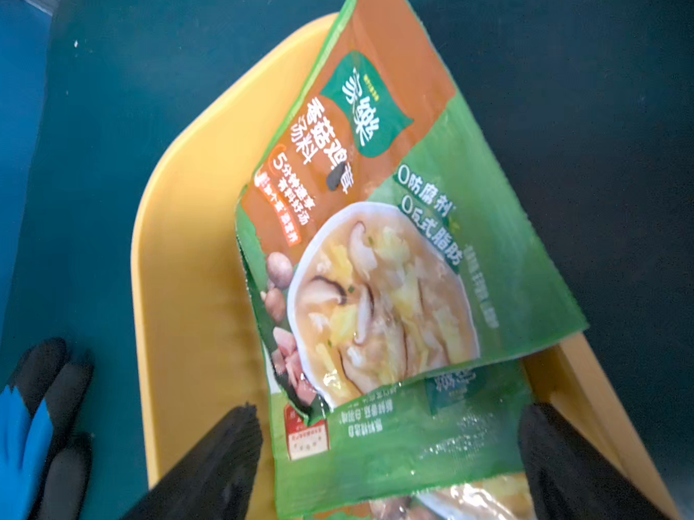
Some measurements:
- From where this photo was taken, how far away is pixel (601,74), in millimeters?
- 142 millimeters
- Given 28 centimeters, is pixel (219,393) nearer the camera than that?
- yes
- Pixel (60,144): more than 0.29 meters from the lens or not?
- yes
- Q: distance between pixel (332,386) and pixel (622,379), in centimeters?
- 11.5 centimeters
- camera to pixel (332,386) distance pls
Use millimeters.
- 155 millimeters
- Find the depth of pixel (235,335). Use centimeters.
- 20.7 centimeters
